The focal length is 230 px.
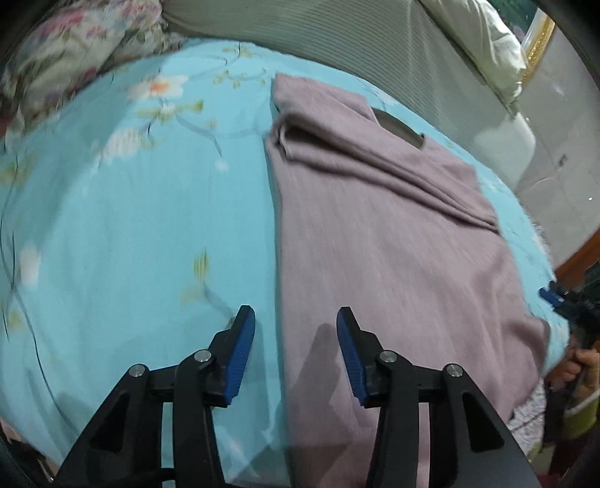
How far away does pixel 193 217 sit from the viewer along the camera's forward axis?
15.1cm

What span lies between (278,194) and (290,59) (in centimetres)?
41.0

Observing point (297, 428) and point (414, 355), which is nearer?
point (297, 428)

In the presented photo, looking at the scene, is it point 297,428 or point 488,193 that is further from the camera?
point 488,193

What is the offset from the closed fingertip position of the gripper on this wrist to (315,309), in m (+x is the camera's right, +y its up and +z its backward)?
(0.013, -0.001, -0.011)

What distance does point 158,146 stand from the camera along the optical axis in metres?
0.173

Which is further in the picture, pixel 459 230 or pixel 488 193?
pixel 488 193

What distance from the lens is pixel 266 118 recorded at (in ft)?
0.833

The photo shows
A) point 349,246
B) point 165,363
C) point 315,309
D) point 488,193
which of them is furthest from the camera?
point 488,193

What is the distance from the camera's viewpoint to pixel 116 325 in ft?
0.316

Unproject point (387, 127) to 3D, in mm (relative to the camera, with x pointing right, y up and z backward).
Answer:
(172, 232, -362)

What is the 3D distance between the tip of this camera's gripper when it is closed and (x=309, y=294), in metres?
0.020

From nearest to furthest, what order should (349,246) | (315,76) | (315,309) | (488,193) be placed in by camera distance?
(315,309) → (349,246) → (315,76) → (488,193)

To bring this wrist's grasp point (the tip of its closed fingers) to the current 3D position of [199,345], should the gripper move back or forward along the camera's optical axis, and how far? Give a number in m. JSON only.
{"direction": "back", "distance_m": 0.020}

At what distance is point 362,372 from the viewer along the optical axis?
73 mm

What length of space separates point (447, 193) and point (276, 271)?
322 millimetres

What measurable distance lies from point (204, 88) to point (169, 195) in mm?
219

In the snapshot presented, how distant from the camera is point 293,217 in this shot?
0.176 meters

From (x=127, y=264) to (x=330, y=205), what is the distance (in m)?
0.165

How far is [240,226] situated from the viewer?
0.533 ft

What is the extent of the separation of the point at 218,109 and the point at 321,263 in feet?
0.750

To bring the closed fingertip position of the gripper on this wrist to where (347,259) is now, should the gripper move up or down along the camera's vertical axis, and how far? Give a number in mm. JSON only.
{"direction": "up", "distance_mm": 29}

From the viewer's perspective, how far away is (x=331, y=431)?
101 millimetres

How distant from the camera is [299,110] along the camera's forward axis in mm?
218

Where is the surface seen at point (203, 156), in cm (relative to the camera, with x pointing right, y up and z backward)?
(-8.3, 8.7, -18.6)

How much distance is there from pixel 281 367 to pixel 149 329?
78 mm

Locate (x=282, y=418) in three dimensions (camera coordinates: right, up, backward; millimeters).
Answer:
(-7, -90, -103)
